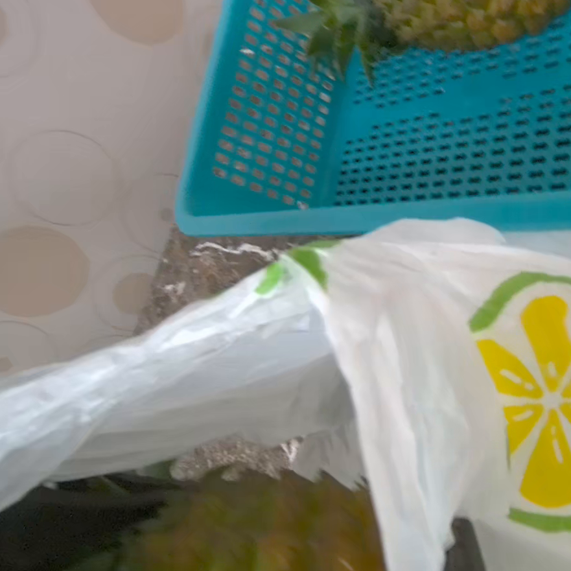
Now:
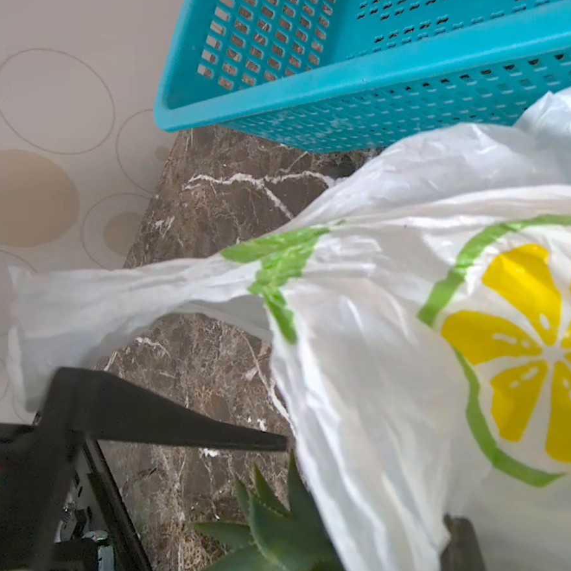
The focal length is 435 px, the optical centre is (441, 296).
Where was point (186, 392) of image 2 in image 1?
[207, 456]
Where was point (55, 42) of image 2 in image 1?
[62, 122]
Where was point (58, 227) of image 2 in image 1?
[69, 294]
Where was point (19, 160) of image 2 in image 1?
[32, 235]
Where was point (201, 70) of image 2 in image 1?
[214, 171]
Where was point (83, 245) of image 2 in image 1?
[93, 308]
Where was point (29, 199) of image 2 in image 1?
[42, 271]
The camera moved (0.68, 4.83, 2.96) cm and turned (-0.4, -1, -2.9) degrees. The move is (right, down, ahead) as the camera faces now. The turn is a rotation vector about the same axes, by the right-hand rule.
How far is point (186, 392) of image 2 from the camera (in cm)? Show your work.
In image 1: (207, 456)
Lens distortion: small, but non-square pixels can throw off triangulation
Depth by eye: about 39.3 cm
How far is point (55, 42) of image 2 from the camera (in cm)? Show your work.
In image 1: (62, 122)
Lens distortion: small, but non-square pixels can throw off triangulation
Depth by eye: about 47.4 cm
